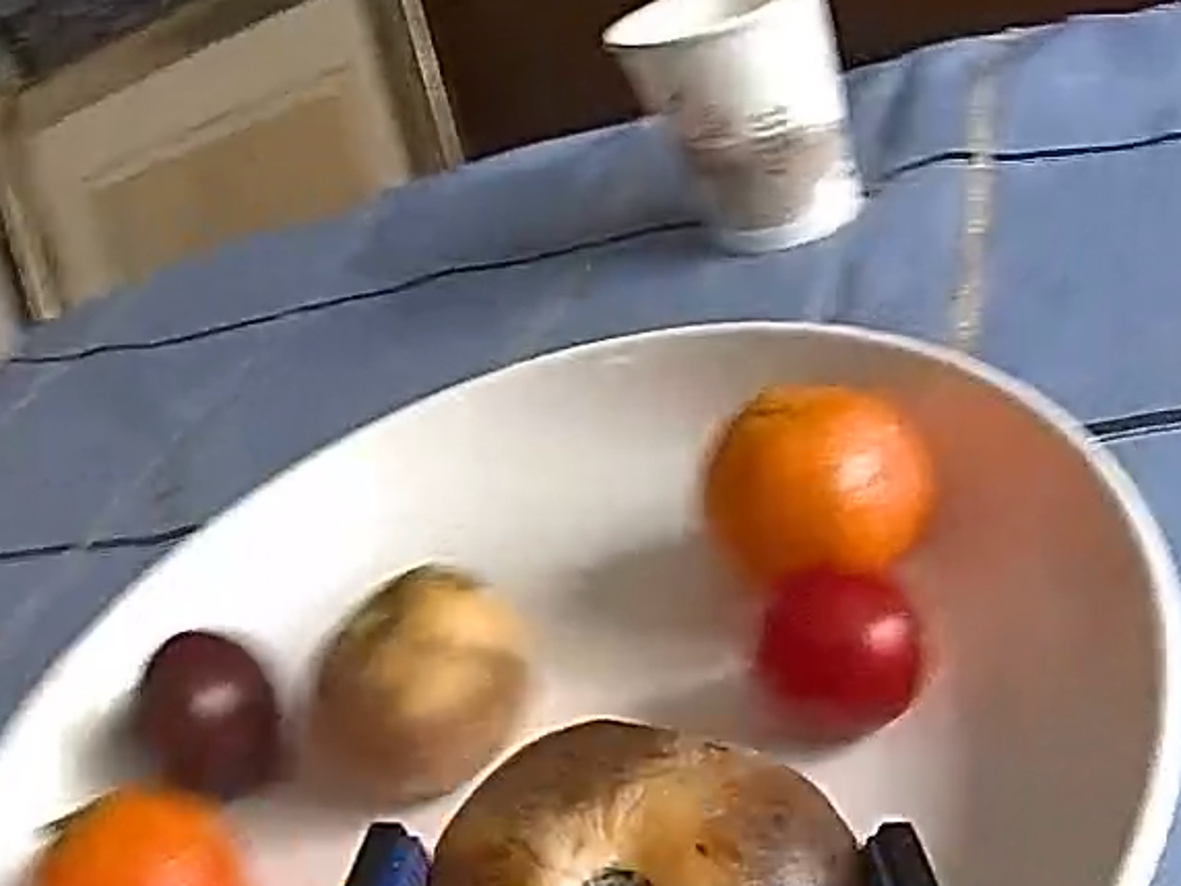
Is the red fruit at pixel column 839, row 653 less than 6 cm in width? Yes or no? yes
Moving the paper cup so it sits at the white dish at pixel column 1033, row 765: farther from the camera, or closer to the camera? closer
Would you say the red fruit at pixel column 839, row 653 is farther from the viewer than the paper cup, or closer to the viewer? closer
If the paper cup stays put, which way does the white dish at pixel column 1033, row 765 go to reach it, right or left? left
